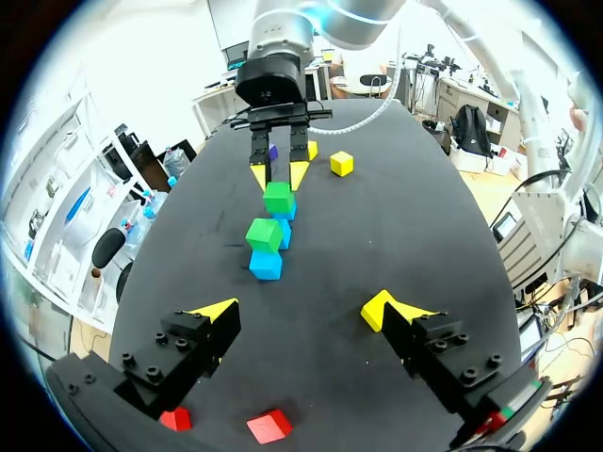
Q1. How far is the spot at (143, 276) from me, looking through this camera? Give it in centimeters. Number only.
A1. 27.0

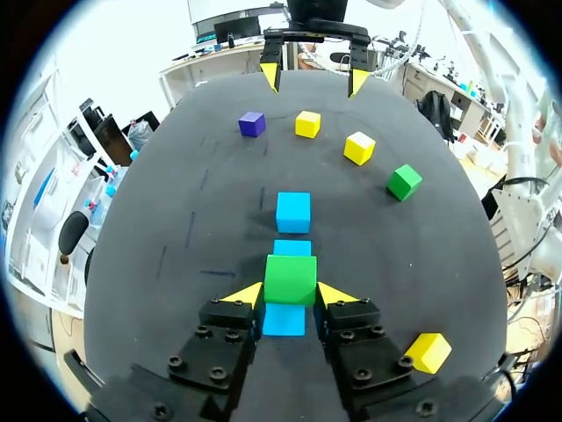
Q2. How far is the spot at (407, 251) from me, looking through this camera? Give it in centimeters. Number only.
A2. 16.9

